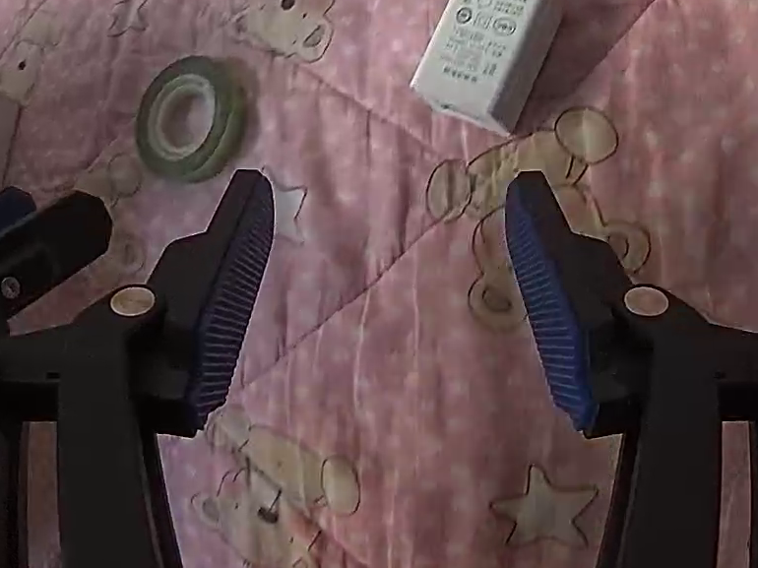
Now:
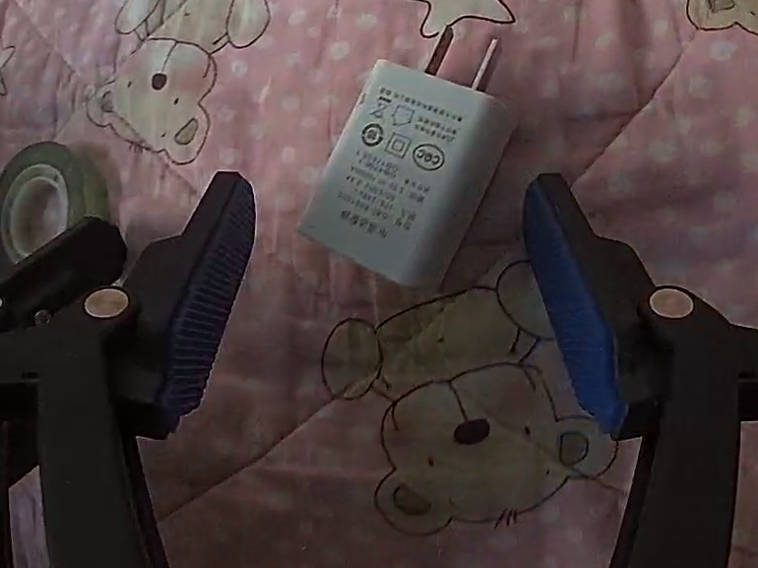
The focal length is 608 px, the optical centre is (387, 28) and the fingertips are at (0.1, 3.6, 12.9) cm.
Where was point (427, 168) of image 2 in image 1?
[503, 34]
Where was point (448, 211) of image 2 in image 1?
[520, 65]
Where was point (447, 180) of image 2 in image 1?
[518, 42]
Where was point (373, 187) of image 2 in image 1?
[466, 49]
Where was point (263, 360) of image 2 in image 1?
[380, 199]
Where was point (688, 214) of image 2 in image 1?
[691, 71]
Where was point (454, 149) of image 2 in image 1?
[522, 20]
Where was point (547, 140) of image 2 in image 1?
[587, 22]
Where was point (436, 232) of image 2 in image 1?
[512, 80]
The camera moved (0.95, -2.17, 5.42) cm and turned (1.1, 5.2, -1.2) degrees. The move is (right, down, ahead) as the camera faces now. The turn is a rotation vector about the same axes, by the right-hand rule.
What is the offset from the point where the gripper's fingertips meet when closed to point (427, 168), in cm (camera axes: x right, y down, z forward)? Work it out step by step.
Same point in image 1: (503, 34)
Lens distortion: small
With the camera's turn undone = (503, 34) rotated by (-1.1, -5.2, 1.2) degrees = (446, 47)
Parallax in y = 47 - 168 = -121 px
Pixels from centre = 47 - 28 = 19 px
Depth = (focal length * move down - pixels from centre * move ahead) / parallax = (608 * (-2.17) - 19 * 5.42) / (-121) = (-1319.36 - 102.98) / (-121) = -1422.34 / (-121) = 11.8 cm
Right of the camera = (x - centre x) * depth / focal length = (427 - 387) * 11.8 / 608 = 0.8 cm
Down from the camera = (y - centre y) * depth / focal length = (168 - 28) * 11.8 / 608 = 2.7 cm
From the fingertips = (right, down, depth) - fingertips = (0.8, 2.7, 11.8) - (0.1, 3.6, 12.9) = (0.7, -0.9, -1.1) cm
If I closed now, would that point be between the fingertips? maybe
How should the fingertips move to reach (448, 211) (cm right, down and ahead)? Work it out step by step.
Same point in image 1: (520, 65)
Lens distortion: small
With the camera's turn undone = (520, 65) rotated by (-1.1, -5.2, 1.2) degrees = (462, 78)
Parallax in y = 78 - 211 = -133 px
Pixels from centre = 78 - 28 = 50 px
Depth = (focal length * move down - pixels from centre * move ahead) / parallax = (608 * (-2.17) - 50 * 5.42) / (-133) = (-1319.36 - 271) / (-133) = -1590.36 / (-133) = 12.0 cm
Right of the camera = (x - centre x) * depth / focal length = (448 - 387) * 12.0 / 608 = 1.2 cm
Down from the camera = (y - centre y) * depth / focal length = (211 - 28) * 12.0 / 608 = 3.6 cm
From the fingertips = (right, down, depth) - fingertips = (1.2, 3.6, 12.0) - (0.1, 3.6, 12.9) = (1.1, 0.0, -0.9) cm
If I closed now, would that point be between the fingertips? yes
